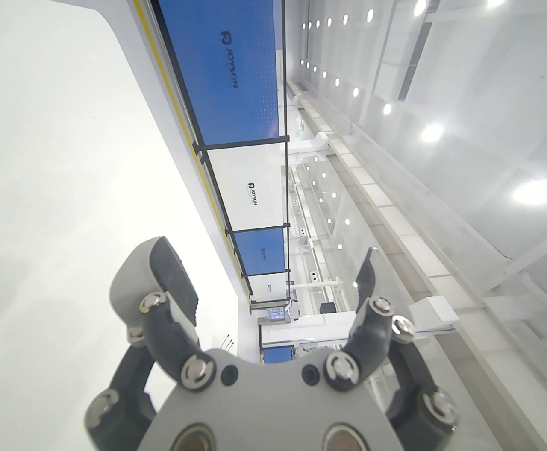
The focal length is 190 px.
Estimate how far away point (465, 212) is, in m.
3.166
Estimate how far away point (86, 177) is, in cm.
22.3
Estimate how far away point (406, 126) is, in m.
3.950
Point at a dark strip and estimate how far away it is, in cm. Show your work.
Pixel: (251, 143)
Edge pixels: (196, 148), (289, 138)
Span in pixels = sqrt((289 - 196)^2 + (148 - 138)^2) = 94 px
True span ≈ 103.5 cm
Distance = focal length * true span / span in pixels = 190 * 103.5 / 94 = 209.2 cm
